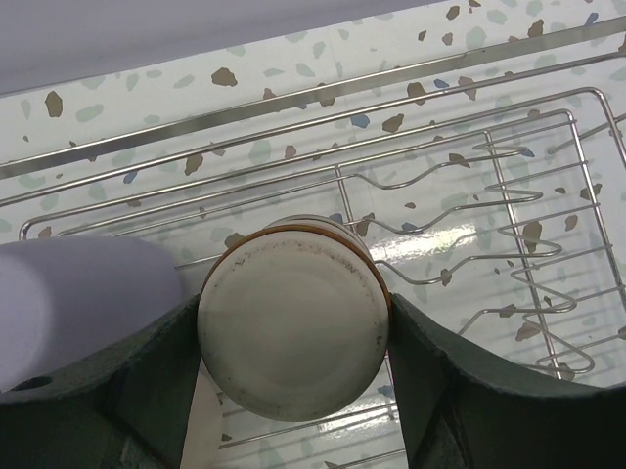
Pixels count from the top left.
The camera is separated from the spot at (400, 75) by 29.4cm.
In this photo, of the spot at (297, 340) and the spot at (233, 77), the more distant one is the spot at (233, 77).
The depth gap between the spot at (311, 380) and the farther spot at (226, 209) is 16.1cm.
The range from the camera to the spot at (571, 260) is 28.5cm.
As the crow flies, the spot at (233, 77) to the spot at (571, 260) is 29.1cm.
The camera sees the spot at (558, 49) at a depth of 30.0cm.
